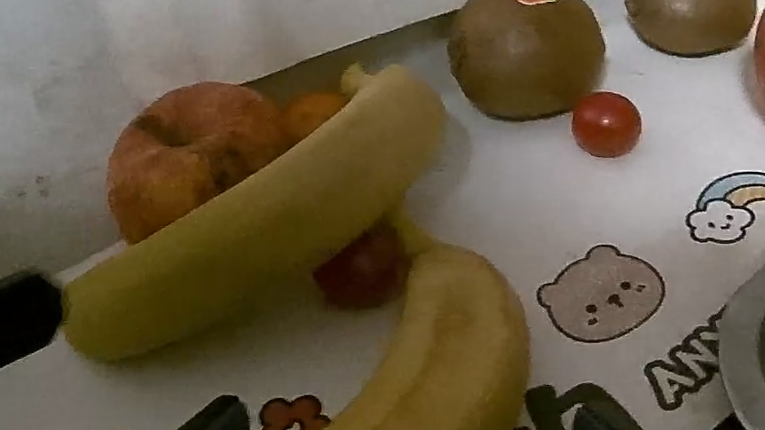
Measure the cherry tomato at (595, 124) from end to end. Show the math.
True span: about 2.6 cm
Edges: (571, 124), (641, 124)
Span in pixels = 641 - 571 = 70 px
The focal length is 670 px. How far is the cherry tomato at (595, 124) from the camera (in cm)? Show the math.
Depth = focal length * true span / span in pixels = 670 * 2.6 / 70 = 24.9 cm
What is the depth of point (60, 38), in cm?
20.0
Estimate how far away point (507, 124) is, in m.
0.264
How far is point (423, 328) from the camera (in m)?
0.157
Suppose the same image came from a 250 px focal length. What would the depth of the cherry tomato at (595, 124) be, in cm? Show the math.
Depth = focal length * true span / span in pixels = 250 * 2.6 / 70 = 9.3 cm
